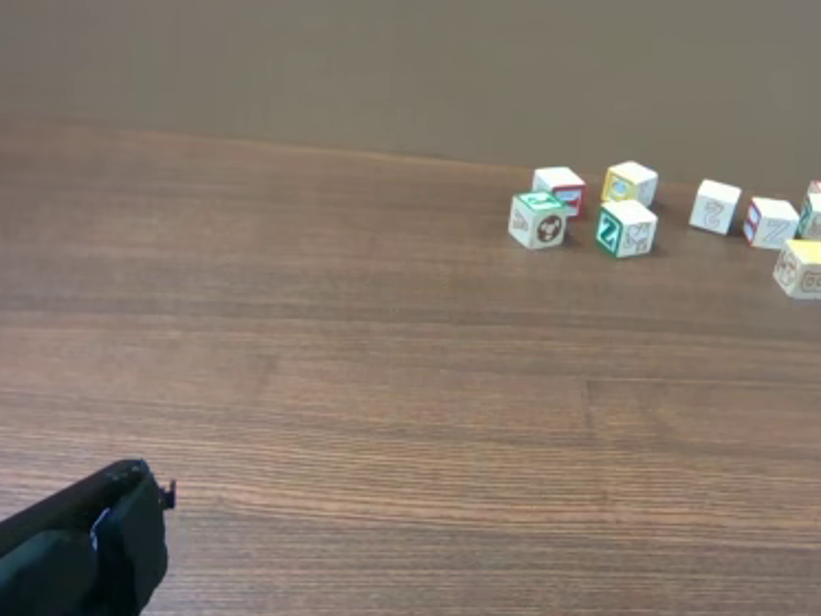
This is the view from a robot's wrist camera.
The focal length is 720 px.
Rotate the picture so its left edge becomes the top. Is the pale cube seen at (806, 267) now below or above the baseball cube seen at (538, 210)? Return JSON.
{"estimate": "below"}
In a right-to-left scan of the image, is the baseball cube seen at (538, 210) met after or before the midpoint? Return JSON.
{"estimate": "before"}
